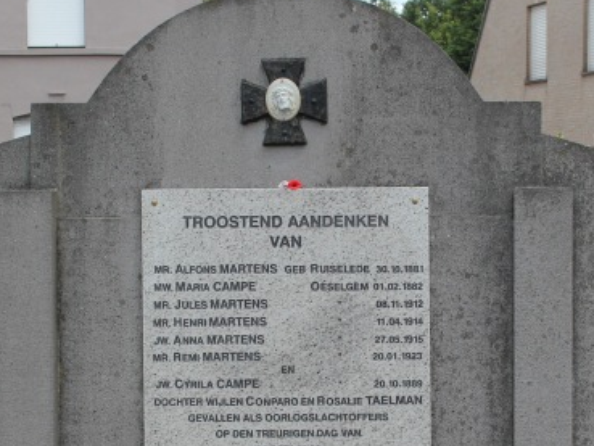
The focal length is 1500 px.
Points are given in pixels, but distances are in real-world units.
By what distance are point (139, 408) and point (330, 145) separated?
5.47 feet

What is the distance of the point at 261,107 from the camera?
773 cm

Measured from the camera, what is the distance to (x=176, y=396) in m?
7.70

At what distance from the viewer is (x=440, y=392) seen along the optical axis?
7.66 m

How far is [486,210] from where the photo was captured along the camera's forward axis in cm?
770

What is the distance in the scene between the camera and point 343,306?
25.2ft

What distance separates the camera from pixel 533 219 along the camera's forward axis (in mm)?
7562

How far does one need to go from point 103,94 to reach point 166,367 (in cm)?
143

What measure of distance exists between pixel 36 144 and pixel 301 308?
1.59 meters

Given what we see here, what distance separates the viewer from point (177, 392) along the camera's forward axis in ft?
25.3

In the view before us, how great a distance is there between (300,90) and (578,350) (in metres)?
1.95

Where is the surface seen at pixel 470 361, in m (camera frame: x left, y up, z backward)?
(-0.89, -0.71, -7.66)

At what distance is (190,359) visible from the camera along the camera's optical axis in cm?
771

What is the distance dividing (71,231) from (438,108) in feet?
6.50

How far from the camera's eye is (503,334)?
25.1ft

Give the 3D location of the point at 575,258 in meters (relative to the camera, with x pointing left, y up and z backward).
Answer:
(-1.43, -0.18, -7.67)

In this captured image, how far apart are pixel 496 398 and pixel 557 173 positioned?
3.93 ft

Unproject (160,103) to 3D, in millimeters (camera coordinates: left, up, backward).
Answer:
(695, 605, -7767)
